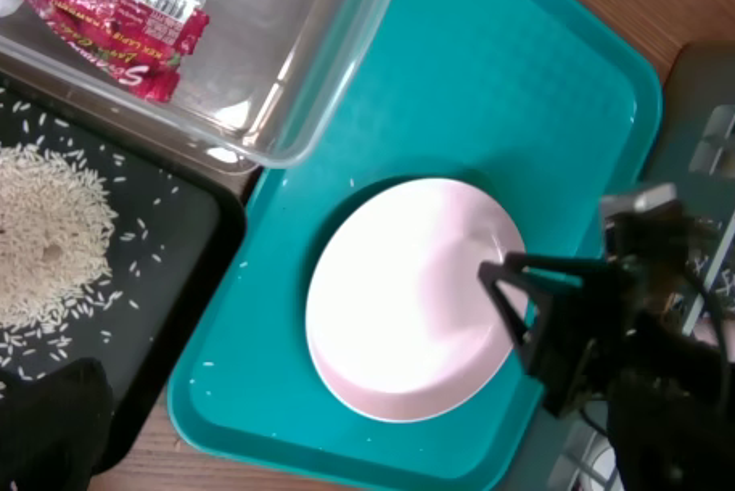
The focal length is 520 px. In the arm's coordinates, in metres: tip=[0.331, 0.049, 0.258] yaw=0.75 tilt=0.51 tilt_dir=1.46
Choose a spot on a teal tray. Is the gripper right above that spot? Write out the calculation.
Teal tray: pixel (500, 99)
Spot straight below the gripper: (201, 204)
Error right in the image ≈ 0.228 m
Error up in the image ≈ 0.073 m
Image right, in the arm's axes = (cos(yaw), sin(yaw)) = (cos(0.75), sin(0.75)) = (0.732, 0.682)
Image up, in the arm's axes = (-sin(yaw), cos(yaw)) = (-0.682, 0.732)
Move = error right × image right + error up × image up = 0.228 × (0.732, 0.682) + 0.073 × (-0.682, 0.732) = (0.117, 0.209) m
Goal = tip + move = (0.331, 0.049) + (0.117, 0.209) = (0.448, 0.258) m
Length of the move = √(0.117² + 0.209²) = 0.240 m
Lined up (within 0.02 m)? 0.240 ≥ 0.02, so no
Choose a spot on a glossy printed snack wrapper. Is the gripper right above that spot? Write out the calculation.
Glossy printed snack wrapper: pixel (126, 15)
Spot straight below the gripper: (201, 204)
Error right in the image ≈ -0.039 m
Error up in the image ≈ 0.106 m
Image right, in the arm's axes = (cos(yaw), sin(yaw)) = (cos(0.75), sin(0.75)) = (0.732, 0.682)
Image up, in the arm's axes = (-sin(yaw), cos(yaw)) = (-0.682, 0.732)
Move = error right × image right + error up × image up = -0.039 × (0.732, 0.682) + 0.106 × (-0.682, 0.732) = (-0.101, 0.051) m
Goal = tip + move = (0.331, 0.049) + (-0.101, 0.051) = (0.230, 0.100) m
Length of the move = √((-0.101)² + 0.051²) = 0.113 m
Lined up (within 0.02 m)? 0.113 ≥ 0.02, so no
